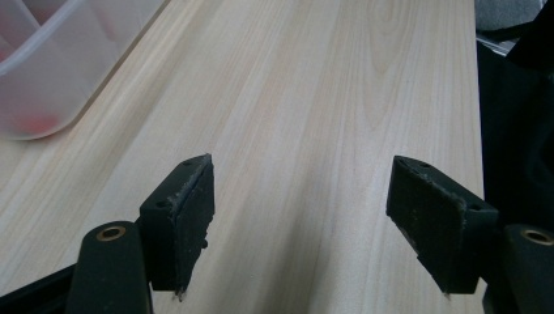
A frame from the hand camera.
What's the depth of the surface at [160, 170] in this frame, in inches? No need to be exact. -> It's about 5 inches away.
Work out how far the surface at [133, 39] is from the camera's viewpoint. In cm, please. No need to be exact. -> It's about 16 centimeters away.
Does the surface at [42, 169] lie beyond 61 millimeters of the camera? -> yes
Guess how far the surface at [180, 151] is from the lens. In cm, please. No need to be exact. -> About 14 centimeters from the camera.
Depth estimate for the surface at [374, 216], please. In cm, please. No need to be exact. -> 14 centimeters, roughly.
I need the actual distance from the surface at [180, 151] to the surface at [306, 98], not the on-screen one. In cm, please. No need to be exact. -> They're about 8 centimeters apart.
